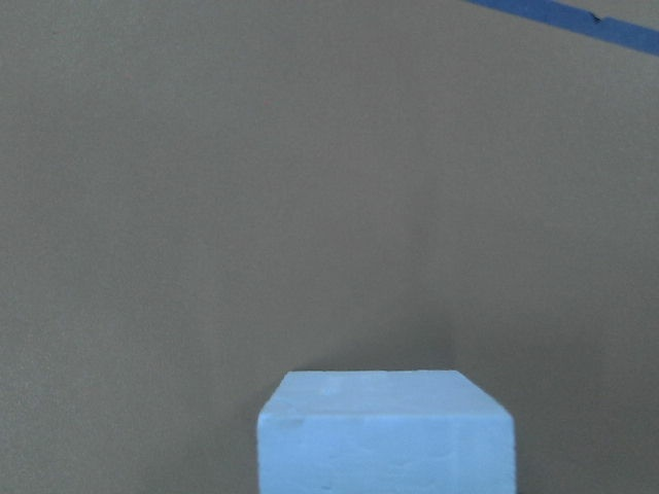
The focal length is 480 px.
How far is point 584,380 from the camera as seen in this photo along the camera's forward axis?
17.7 cm

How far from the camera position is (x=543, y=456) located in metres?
0.176

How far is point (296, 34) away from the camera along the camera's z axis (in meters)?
0.190

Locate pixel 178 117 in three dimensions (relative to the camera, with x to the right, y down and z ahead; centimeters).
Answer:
(-6.0, -5.2, 18.9)

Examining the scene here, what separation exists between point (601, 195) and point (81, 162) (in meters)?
0.203

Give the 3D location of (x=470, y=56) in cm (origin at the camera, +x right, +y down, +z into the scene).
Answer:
(5.5, -7.6, 18.7)

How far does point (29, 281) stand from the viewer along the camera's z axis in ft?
0.611

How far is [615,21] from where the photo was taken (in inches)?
7.34

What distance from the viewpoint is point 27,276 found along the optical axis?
186 millimetres

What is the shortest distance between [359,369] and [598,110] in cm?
13.6

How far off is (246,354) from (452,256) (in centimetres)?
8.7

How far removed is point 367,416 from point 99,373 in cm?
12.0

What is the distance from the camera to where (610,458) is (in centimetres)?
17.5

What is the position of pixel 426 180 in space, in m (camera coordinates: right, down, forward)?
(0.038, -0.026, 0.185)

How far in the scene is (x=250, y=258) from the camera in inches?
7.26

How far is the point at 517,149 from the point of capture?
18.4 cm

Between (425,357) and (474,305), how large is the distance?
0.027 m

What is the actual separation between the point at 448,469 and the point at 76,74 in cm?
19.5
